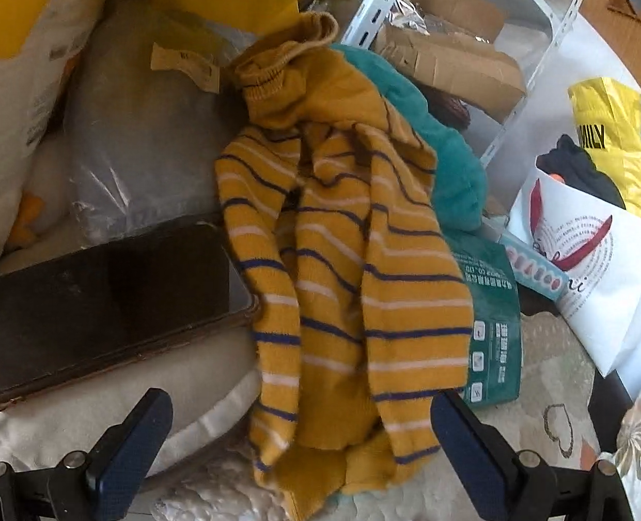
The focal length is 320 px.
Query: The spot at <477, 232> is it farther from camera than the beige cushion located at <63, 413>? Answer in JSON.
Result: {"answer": true}
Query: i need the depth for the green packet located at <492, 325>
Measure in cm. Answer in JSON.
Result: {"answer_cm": 31.4}
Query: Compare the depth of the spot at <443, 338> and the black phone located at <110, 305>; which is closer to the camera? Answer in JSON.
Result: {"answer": "black phone located at <110, 305>"}
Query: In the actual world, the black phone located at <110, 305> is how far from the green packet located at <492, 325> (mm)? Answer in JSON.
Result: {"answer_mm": 352}
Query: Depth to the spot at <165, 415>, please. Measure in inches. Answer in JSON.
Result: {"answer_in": 3.4}
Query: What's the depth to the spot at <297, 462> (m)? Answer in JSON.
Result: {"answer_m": 0.172}
